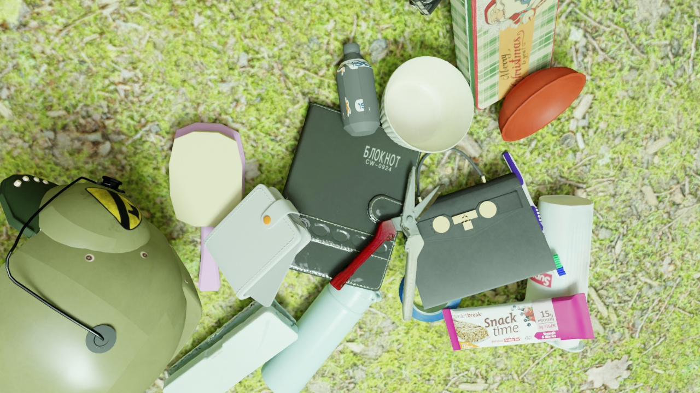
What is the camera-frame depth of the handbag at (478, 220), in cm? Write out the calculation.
Edge pixels: (414, 284), (544, 235)
Actual size across the view ~ 18.8 cm
Apparent size = sqrt((544 - 414)**2 + (284 - 235)**2) = 139 px
Focal length ~ 500 px
Depth = focal length * actual size / apparent size = 500 * 18.8 / 139 = 67.6 cm
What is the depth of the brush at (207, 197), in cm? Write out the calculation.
Edge pixels: (206, 123), (206, 291)
Actual size across the view ~ 21.4 cm
Apparent size = 291 - 123 = 168 px
Depth = focal length * actual size / apparent size = 500 * 21.4 / 168 = 63.7 cm
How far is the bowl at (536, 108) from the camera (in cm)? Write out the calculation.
Edge pixels: (502, 138), (583, 74)
Actual size across the view ~ 13.3 cm
Apparent size = sqrt((583 - 502)**2 + (138 - 74)**2) = 103 px
Depth = focal length * actual size / apparent size = 500 * 13.3 / 103 = 64.6 cm
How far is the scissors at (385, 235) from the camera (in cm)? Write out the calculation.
Edge pixels: (415, 168), (333, 287)
Actual size across the view ~ 18.4 cm
Apparent size = sqrt((415 - 333)**2 + (287 - 168)**2) = 145 px
Depth = focal length * actual size / apparent size = 500 * 18.4 / 145 = 63.4 cm
